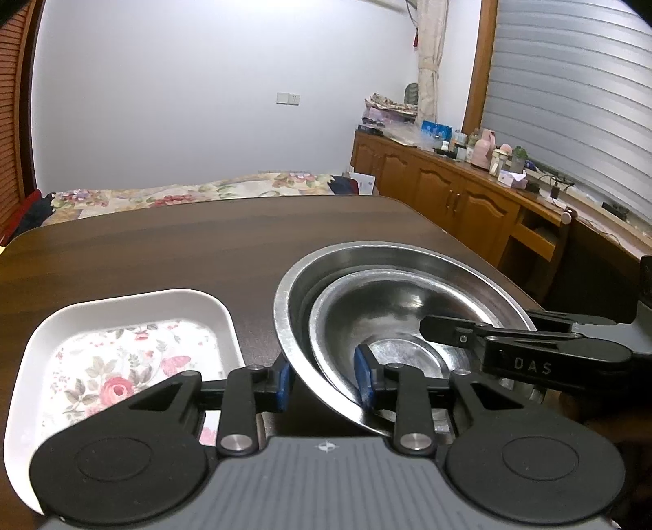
**Question:** closer to camera: pixel (x=474, y=303) or pixel (x=475, y=98)? Answer in JSON.
**Answer:** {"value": "pixel (x=474, y=303)"}

**Question:** Give me the range from the camera to pixel (x=209, y=266). Answer in inches. Answer in JSON.
**Answer:** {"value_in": 10.8}

**Question:** Pixel (x=202, y=215) and pixel (x=209, y=266): distance in inches? Answer in JSON.
**Answer:** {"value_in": 5.4}

**Question:** Find the depth of pixel (x=526, y=319). Answer in inches. Answer in JSON.
**Answer:** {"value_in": 7.0}

